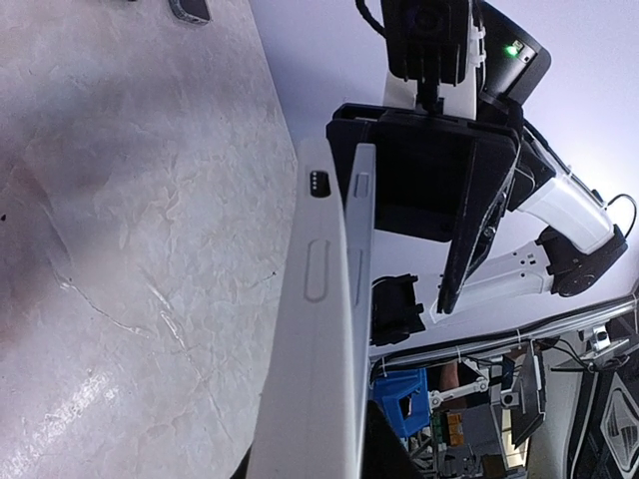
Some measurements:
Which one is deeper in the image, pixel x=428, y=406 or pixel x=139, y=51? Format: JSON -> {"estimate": "pixel x=428, y=406"}
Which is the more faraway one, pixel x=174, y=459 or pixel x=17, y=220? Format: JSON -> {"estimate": "pixel x=174, y=459"}
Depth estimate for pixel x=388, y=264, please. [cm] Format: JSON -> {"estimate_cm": 73.3}
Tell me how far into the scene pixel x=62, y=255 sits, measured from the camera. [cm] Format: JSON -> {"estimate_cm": 14.8}
